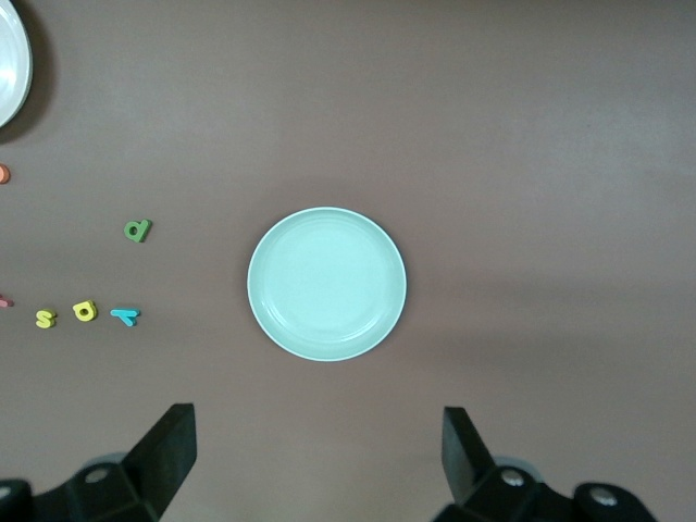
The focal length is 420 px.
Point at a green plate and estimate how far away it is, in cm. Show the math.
Pixel: (326, 283)
Opposite edges: (247, 284), (407, 284)
Span in the image = 407 − 247 = 160 px
Real span ≈ 19.9 cm
Distance = focal length × real span ÷ span in the image = 420 × 19.9 ÷ 160 = 52.2 cm
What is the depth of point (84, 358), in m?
0.575
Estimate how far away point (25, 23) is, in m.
0.497
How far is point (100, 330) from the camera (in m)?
0.567
